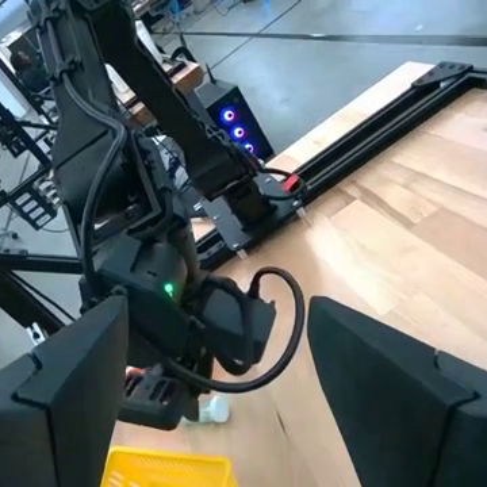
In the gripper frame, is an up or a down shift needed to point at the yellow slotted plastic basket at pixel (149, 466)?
Down.
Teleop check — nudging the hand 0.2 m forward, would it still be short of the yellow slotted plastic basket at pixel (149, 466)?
Yes.
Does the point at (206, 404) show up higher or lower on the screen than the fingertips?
Lower.
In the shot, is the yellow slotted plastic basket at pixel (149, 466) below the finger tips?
Yes.
